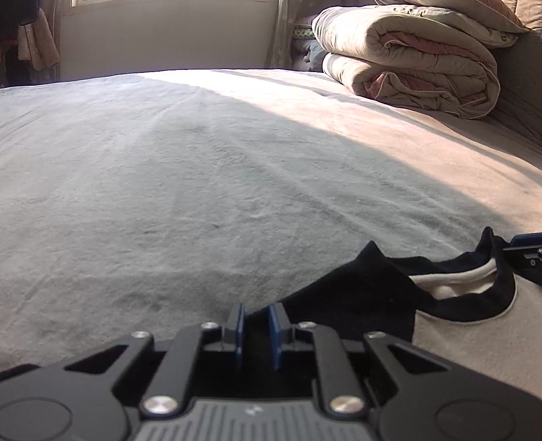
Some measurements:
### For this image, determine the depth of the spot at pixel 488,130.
70.2 cm

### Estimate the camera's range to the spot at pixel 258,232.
22.3 cm

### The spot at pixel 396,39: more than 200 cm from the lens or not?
no

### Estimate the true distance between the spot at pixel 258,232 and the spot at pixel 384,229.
10.1 cm

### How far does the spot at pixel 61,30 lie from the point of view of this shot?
157.1 cm

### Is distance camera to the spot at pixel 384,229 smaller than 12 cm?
no

